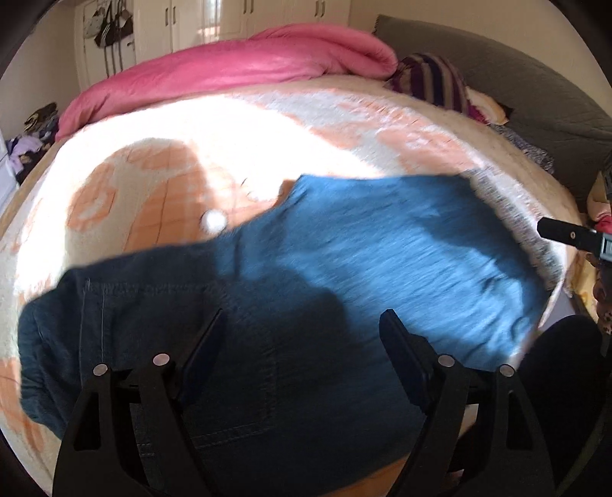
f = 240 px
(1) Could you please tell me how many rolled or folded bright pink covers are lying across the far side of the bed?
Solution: Just one
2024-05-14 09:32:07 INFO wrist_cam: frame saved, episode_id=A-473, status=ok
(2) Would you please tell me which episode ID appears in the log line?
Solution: The episode ID in the log line is A-473.
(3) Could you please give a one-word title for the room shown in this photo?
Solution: Bedroom
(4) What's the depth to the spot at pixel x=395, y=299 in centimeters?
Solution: 14.7
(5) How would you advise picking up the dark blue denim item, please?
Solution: Gently pinch a fabric fold and lift
